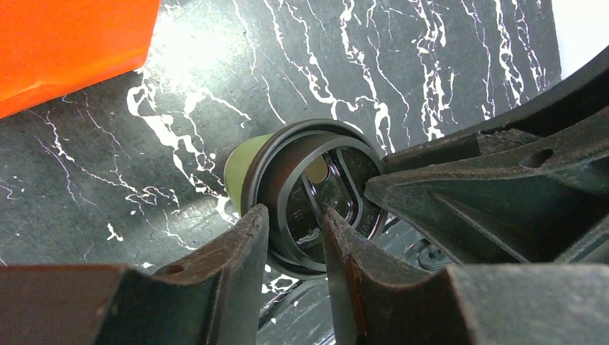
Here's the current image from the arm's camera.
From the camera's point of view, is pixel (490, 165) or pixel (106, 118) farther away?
Pixel (106, 118).

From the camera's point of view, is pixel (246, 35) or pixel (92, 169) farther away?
Pixel (246, 35).

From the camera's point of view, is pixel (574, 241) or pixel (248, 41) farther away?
Pixel (248, 41).

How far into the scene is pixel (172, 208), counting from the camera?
Approx. 9.5 inches.

